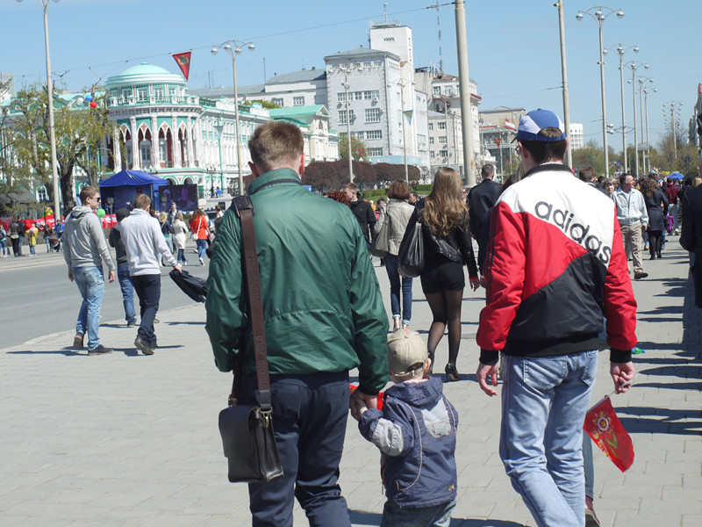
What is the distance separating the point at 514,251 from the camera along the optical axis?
12.1ft

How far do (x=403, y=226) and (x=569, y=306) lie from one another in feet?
22.9

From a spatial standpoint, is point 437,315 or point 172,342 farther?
point 172,342

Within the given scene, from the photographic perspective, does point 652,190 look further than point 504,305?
Yes

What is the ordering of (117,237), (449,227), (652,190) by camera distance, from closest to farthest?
(449,227), (117,237), (652,190)

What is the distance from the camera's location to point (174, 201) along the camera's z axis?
49.0 m

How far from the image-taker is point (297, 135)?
3668 mm

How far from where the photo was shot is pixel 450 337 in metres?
8.07

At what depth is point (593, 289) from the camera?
3.79 meters

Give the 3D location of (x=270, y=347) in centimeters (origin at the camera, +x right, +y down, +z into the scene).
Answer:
(-29, 30, 341)

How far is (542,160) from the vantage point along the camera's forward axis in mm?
3932

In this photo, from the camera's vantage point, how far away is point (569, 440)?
390 centimetres

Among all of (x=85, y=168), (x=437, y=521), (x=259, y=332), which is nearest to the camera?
(x=259, y=332)

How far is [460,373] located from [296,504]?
11.7 feet

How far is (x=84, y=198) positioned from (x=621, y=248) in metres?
8.33

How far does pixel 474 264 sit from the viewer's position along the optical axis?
8281mm

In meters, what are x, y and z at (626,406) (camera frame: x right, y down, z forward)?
(2.03, 1.05, 6.91)

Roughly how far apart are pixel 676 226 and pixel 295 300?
102 feet

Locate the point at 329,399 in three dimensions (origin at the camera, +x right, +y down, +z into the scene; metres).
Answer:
(-0.08, 0.50, 3.47)

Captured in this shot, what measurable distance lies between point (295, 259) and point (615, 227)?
136 cm

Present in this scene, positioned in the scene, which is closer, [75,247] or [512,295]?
[512,295]

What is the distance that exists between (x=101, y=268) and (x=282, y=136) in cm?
836

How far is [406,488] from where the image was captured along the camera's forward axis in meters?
3.85
